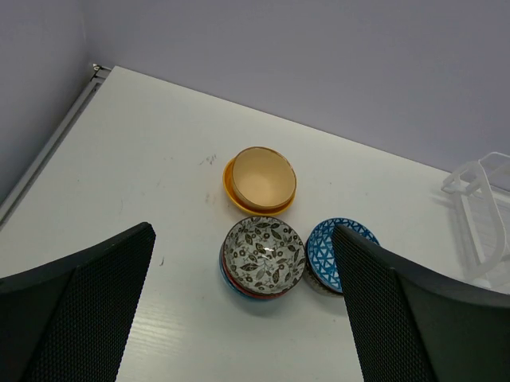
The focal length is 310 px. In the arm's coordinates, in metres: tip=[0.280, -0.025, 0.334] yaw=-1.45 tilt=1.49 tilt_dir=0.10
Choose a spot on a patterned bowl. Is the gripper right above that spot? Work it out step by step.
Patterned bowl: pixel (263, 250)
Spot straight below the gripper: (179, 340)
Error right in the image ≈ 0.105 m
Error up in the image ≈ 0.130 m
Image right, in the arm's axes = (cos(yaw), sin(yaw)) = (cos(-1.45), sin(-1.45)) = (0.121, -0.993)
Image up, in the arm's axes = (-sin(yaw), cos(yaw)) = (0.993, 0.121)
Move = error right × image right + error up × image up = 0.105 × (0.121, -0.993) + 0.130 × (0.993, 0.121) = (0.142, -0.089) m
New position = tip + move = (0.280, -0.025) + (0.142, -0.089) = (0.422, -0.114) m
Length of the move = √(0.142² + (-0.089)²) = 0.168 m
Lined up (within 0.02 m)? 0.168 ≥ 0.02, so no
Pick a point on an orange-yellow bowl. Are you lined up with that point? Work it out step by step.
Orange-yellow bowl: pixel (227, 173)
Spot straight below the gripper: (179, 340)
Error right in the image ≈ 0.037 m
Error up in the image ≈ 0.249 m
Image right, in the arm's axes = (cos(yaw), sin(yaw)) = (cos(-1.45), sin(-1.45)) = (0.121, -0.993)
Image up, in the arm's axes = (-sin(yaw), cos(yaw)) = (0.993, 0.121)
Move = error right × image right + error up × image up = 0.037 × (0.121, -0.993) + 0.249 × (0.993, 0.121) = (0.252, -0.007) m
New position = tip + move = (0.280, -0.025) + (0.252, -0.007) = (0.532, -0.032) m
Length of the move = √(0.252² + (-0.007)²) = 0.252 m
Lined up (within 0.02 m)? 0.252 ≥ 0.02, so no
